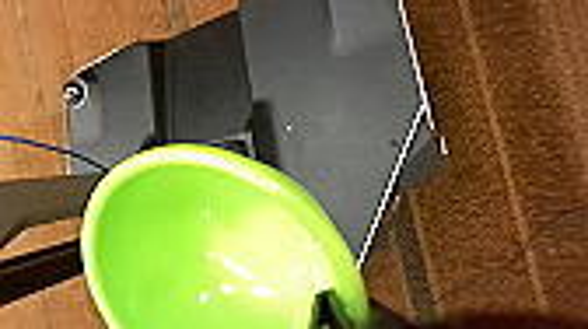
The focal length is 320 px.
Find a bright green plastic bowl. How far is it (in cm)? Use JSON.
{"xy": [211, 246], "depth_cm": 16.1}
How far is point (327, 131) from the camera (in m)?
0.439
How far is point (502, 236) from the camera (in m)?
0.627
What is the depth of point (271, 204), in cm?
15.2
